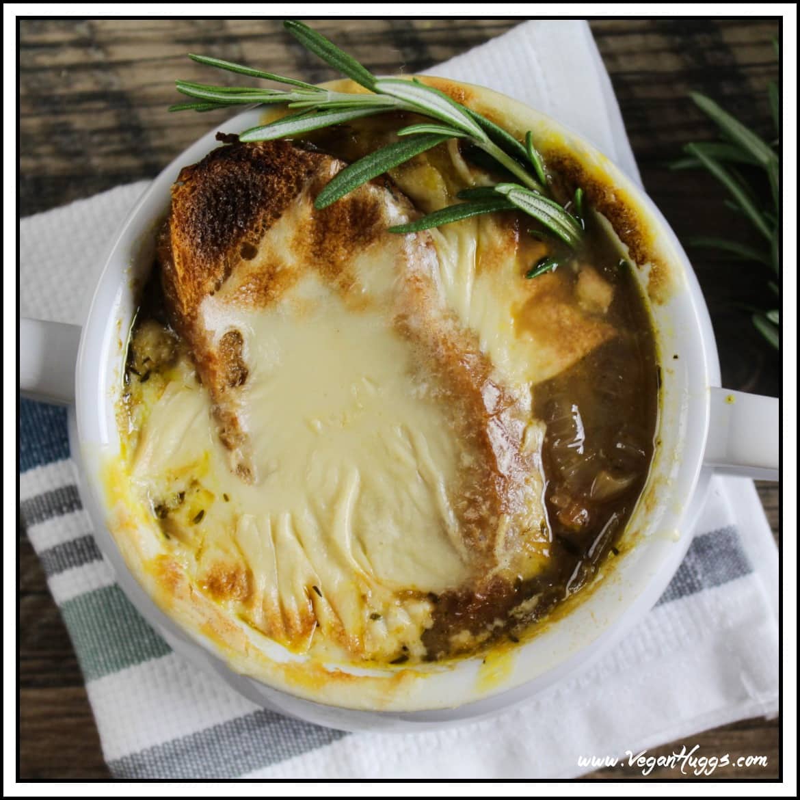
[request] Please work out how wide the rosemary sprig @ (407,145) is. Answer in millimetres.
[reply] 28 mm
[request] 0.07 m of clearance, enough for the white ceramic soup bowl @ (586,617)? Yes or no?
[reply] no
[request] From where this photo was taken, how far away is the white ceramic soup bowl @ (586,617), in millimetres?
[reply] 235 mm
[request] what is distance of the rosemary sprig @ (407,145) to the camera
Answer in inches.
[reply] 9.2 in
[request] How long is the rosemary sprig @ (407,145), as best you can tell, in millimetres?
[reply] 79 mm
